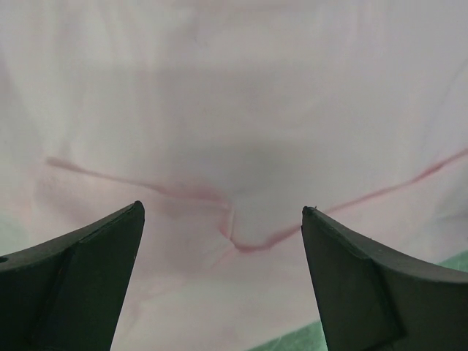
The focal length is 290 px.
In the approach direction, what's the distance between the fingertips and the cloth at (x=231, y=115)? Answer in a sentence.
The forward distance from the fingertips along the gripper's axis to the cloth at (x=231, y=115) is 0.115 meters.
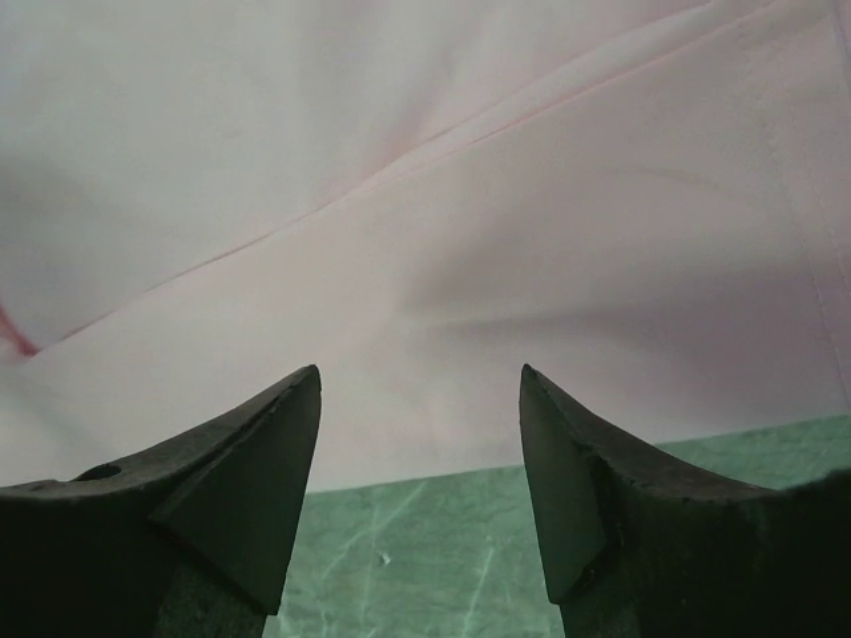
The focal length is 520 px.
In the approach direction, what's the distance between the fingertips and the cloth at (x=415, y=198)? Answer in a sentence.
The forward distance from the fingertips along the gripper's axis to the cloth at (x=415, y=198) is 0.067 meters.
